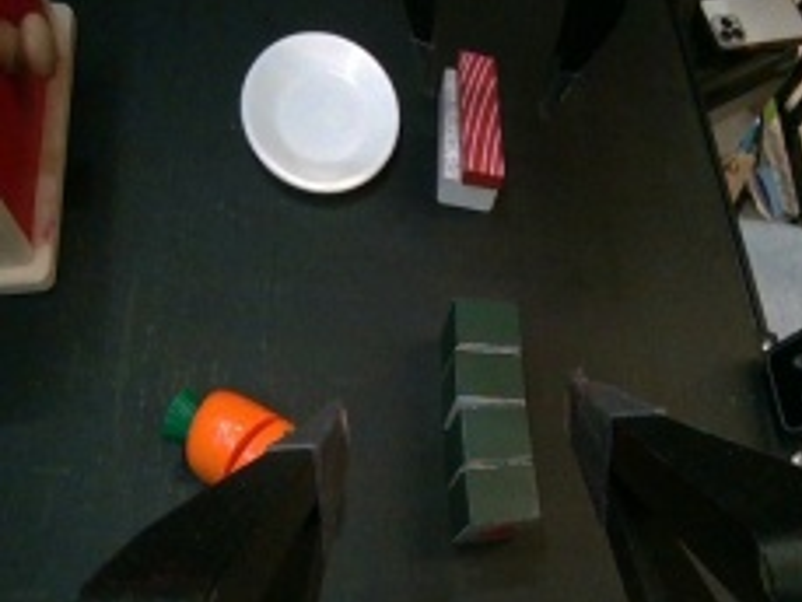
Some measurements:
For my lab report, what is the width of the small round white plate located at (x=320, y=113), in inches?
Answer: around 3.8 inches
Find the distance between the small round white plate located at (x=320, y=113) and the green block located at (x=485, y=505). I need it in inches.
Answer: around 8.4 inches
